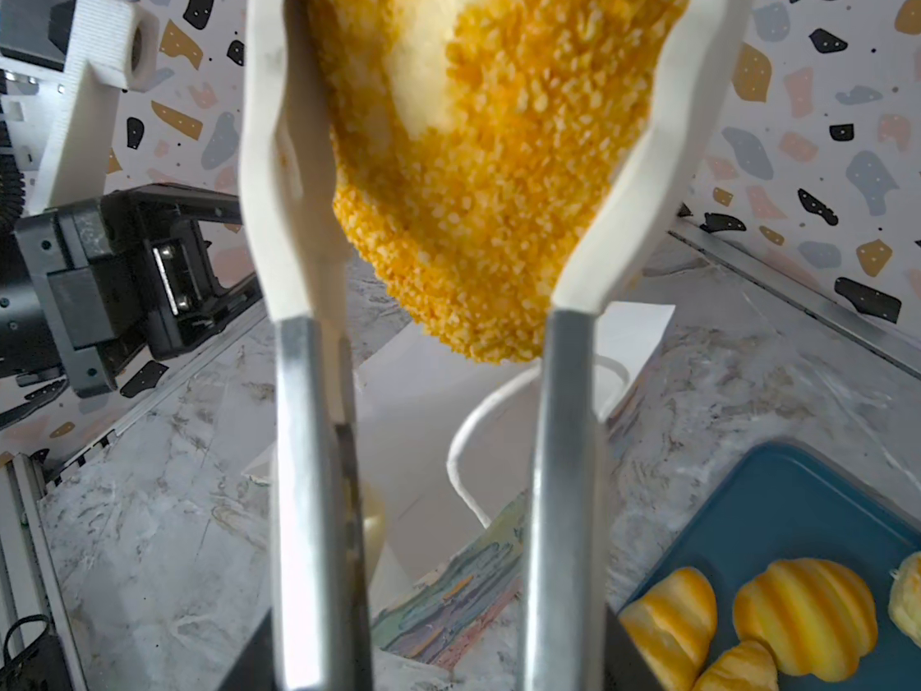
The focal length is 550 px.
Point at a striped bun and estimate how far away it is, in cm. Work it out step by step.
Position in the image: (804, 606)
Opposite edges: (774, 658), (848, 569)
Size in pixels = sqrt((848 - 774)^2 + (658 - 569)^2) = 116 px
Physical size: about 7.8 cm
Distance from the camera = focal length * physical size / size in pixels = 550 * 7.8 / 116 = 37.0 cm
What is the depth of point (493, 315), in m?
0.120
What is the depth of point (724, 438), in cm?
49.3
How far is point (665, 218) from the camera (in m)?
0.076
